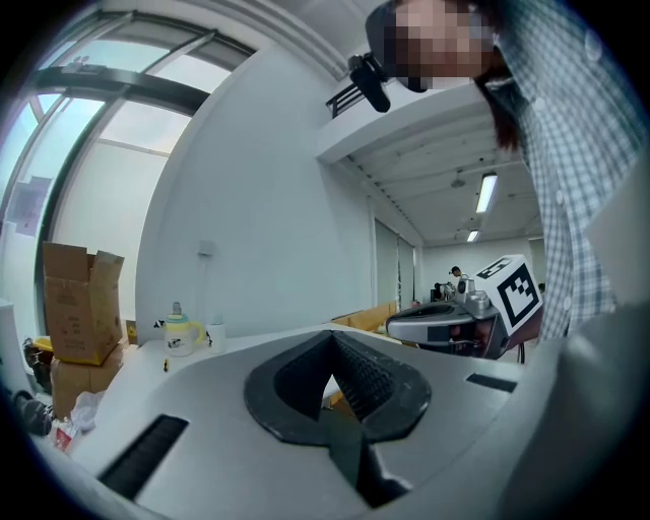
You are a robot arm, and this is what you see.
Estimate the depth separation of the surface at (337, 312) relative to the surface at (460, 349). Answer: 1.39 m
Distance of the surface at (398, 159) from camera < 1.2 m? Answer: no
is the surface at (412, 188) more distant from the lens than the surface at (210, 264) Answer: yes
